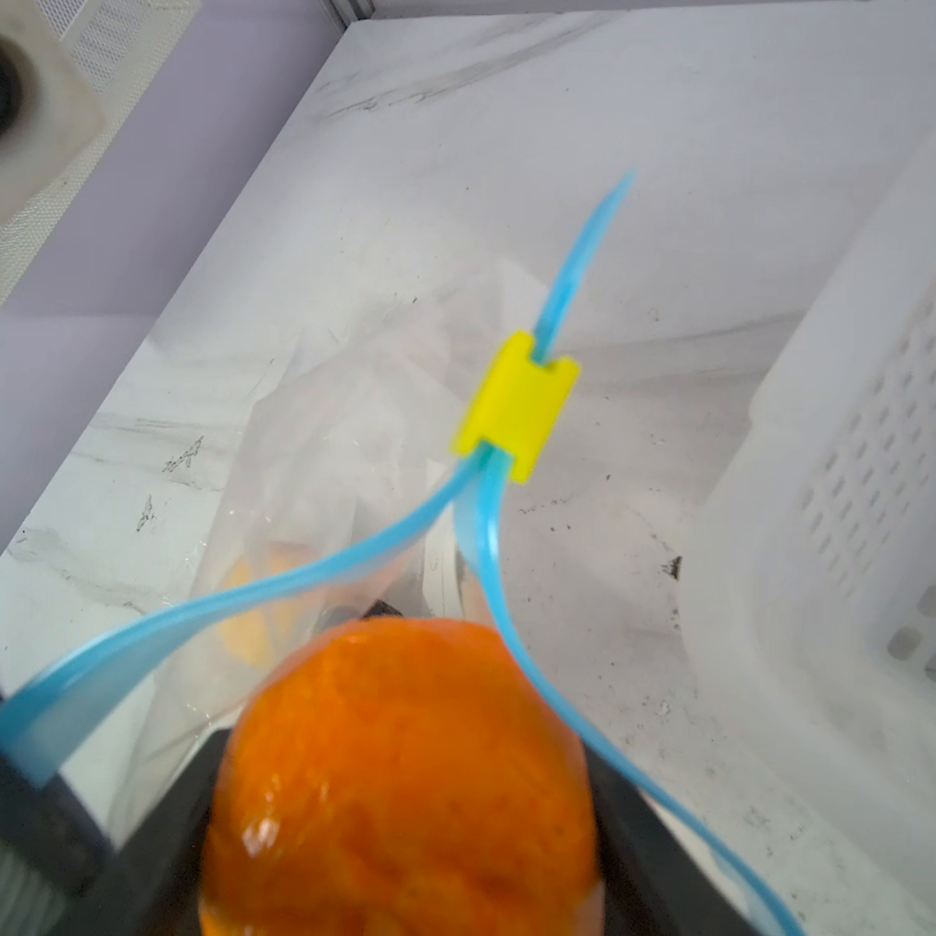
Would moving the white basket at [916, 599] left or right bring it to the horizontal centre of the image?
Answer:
left
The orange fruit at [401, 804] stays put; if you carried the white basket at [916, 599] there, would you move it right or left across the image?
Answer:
left
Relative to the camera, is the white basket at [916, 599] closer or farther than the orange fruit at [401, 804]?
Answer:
farther
